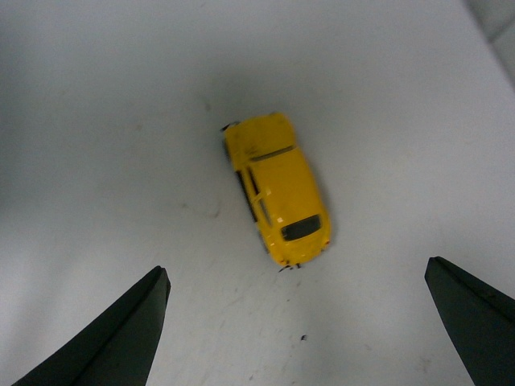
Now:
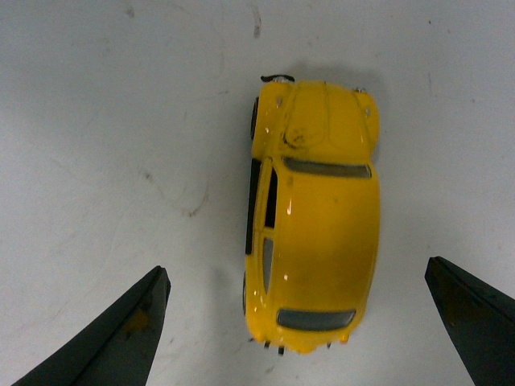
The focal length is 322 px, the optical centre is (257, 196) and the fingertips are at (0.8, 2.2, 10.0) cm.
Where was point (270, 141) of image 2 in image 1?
[240, 155]
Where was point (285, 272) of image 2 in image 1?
[274, 207]
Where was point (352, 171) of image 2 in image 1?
[285, 150]
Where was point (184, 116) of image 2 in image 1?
[189, 166]
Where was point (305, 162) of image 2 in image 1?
[261, 156]
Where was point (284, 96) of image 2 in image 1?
[237, 132]
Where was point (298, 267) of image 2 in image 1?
[280, 201]
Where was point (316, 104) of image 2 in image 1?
[255, 128]
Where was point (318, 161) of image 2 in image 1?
[267, 153]
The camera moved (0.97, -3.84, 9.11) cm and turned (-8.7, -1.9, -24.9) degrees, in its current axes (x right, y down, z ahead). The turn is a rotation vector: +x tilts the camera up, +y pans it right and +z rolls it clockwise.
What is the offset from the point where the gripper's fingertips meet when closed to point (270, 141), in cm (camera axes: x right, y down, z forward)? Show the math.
In image 1: (240, 155)
Lens distortion: small
Without the rotation = (240, 155) rotated by (8.7, 1.9, 24.9) degrees = (280, 104)
Parallax in y = 104 - 141 = -37 px
Pixels from centre = 104 - 196 = -92 px
Depth = (focal length × move down - pixels from centre × move ahead) / parallax = (322 × (-3.84) - (-92) × 9.11) / (-37) = (-1236.48 - (-838.12)) / (-37) = -398.36 / (-37) = 10.8 cm
Right of the camera = (x - centre x) × depth / focal length = (270 - 257) × 10.8 / 322 = 0.4 cm
Down from the camera = (y - centre y) × depth / focal length = (141 - 196) × 10.8 / 322 = -1.8 cm
From the fingertips = (right, down, depth) - fingertips = (0.4, -1.8, 10.8) - (0.8, 2.2, 10.0) = (-0.4, -4.0, 0.8) cm
Between the fingers? no
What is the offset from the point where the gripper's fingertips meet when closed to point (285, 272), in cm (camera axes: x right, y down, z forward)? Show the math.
In image 1: (274, 207)
Lens distortion: small
Without the rotation = (274, 207) rotated by (8.7, 1.9, 24.9) degrees = (289, 168)
Parallax in y = 168 - 272 = -104 px
Pixels from centre = 168 - 196 = -28 px
Depth = (focal length × move down - pixels from centre × move ahead) / parallax = (322 × (-3.84) - (-28) × 9.11) / (-104) = (-1236.48 - (-255.08)) / (-104) = -981.4 / (-104) = 9.4 cm
Right of the camera = (x - centre x) × depth / focal length = (285 - 257) × 9.4 / 322 = 0.8 cm
Down from the camera = (y - centre y) × depth / focal length = (272 - 196) × 9.4 / 322 = 2.2 cm
From the fingertips = (right, down, depth) - fingertips = (0.8, 2.2, 9.4) - (0.8, 2.2, 10.0) = (0.0, 0.0, -0.6) cm
Between the fingers? yes
